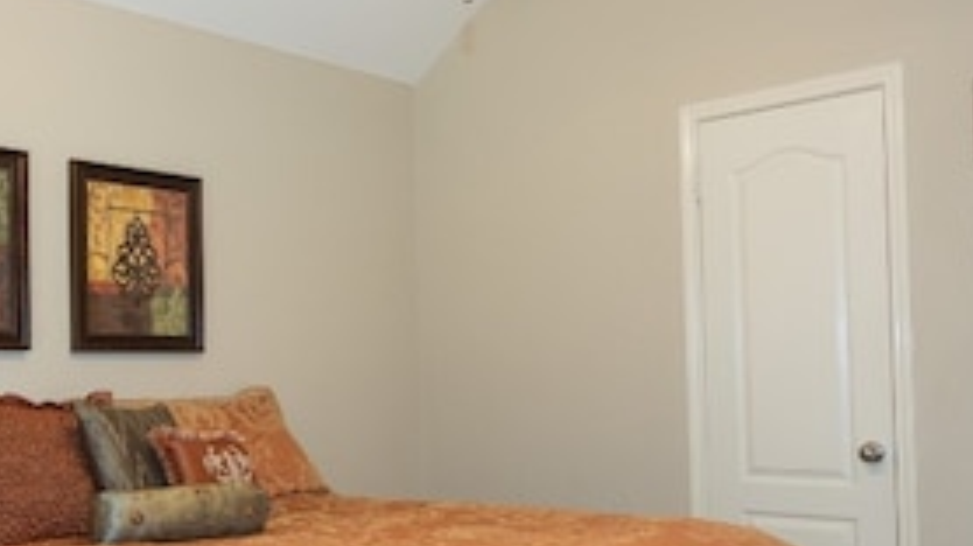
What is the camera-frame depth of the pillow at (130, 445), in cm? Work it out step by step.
Edge pixels: (77, 420), (173, 420)
Actual span parallel to the image plane: about 26.2 cm
Span in pixels = 173 - 77 = 96 px
Focal length: about 1050 px
Depth = focal length * actual span / span in pixels = 1050 * 26.2 / 96 = 286.6 cm
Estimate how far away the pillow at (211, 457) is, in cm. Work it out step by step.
Edge pixels: (157, 457), (251, 457)
Actual span parallel to the image plane: about 26.4 cm
Span in pixels = 251 - 157 = 94 px
Depth = focal length * actual span / span in pixels = 1050 * 26.4 / 94 = 294.9 cm
